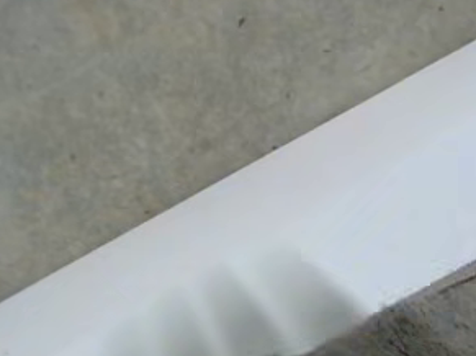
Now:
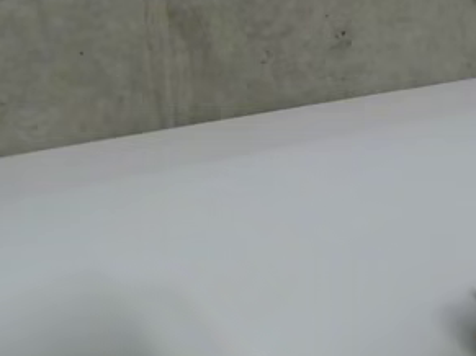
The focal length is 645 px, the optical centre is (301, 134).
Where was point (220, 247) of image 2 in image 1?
out of view
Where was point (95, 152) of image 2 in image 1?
[453, 68]
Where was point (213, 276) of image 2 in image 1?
out of view
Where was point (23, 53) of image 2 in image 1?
out of view
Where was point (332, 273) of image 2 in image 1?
out of view
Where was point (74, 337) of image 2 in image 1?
out of view
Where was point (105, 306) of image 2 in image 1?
out of view
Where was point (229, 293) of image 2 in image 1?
out of view
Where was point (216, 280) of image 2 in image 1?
out of view
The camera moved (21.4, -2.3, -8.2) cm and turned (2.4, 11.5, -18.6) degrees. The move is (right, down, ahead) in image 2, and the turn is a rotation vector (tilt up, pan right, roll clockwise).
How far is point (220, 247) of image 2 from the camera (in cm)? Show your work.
Match in image 1: out of view, so can't triangulate
Estimated depth ≈ 34.8 cm
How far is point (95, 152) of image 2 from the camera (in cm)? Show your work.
Match in image 1: (453, 68)
Lens distortion: small
With the camera's turn undone = (453, 68) rotated by (-2.4, -11.5, 18.6) degrees = (331, 126)
Shift in x = 331 − 95 = 236 px
Pixels from centre = 331 − 301 = 30 px
Depth = (focal length × move right − pixels from centre × move ahead) ÷ shift = (645 × 21.4 − 30 × (-8.2)) ÷ 236 = (13803 − (-246)) ÷ 236 = 14049 ÷ 236 = 59.5 cm
